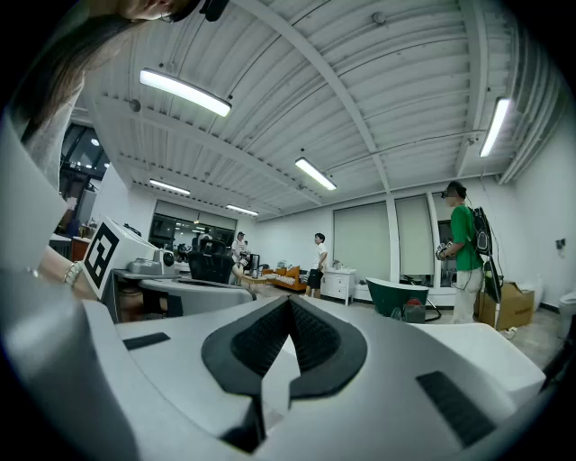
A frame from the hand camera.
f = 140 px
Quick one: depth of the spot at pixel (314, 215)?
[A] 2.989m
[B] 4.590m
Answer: [B]
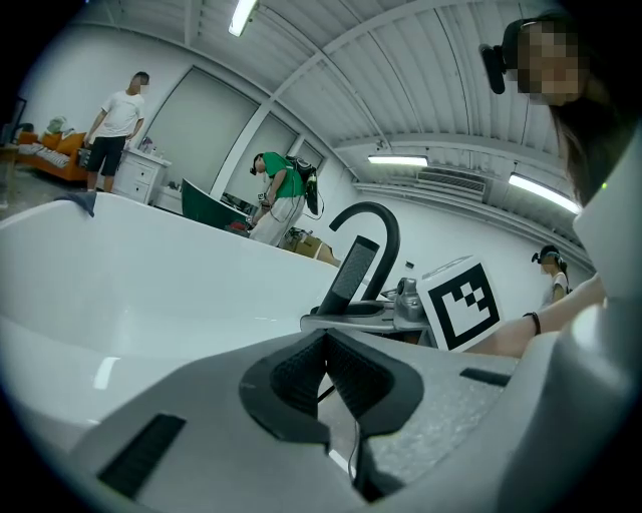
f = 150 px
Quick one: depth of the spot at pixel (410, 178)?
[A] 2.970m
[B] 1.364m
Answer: [A]
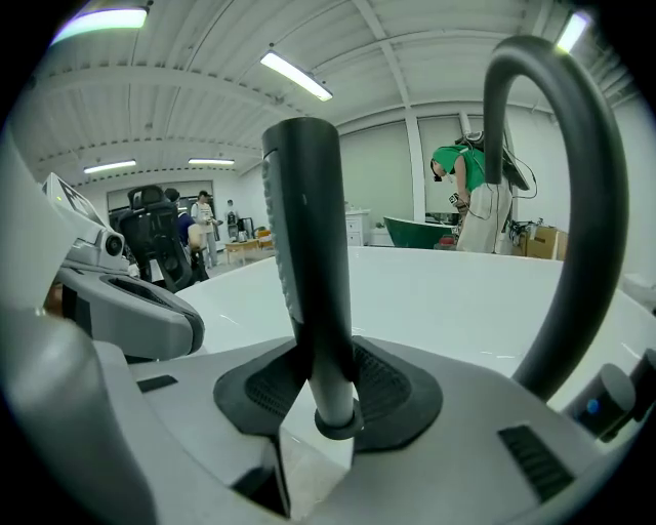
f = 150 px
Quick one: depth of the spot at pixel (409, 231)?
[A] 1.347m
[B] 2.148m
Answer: [B]
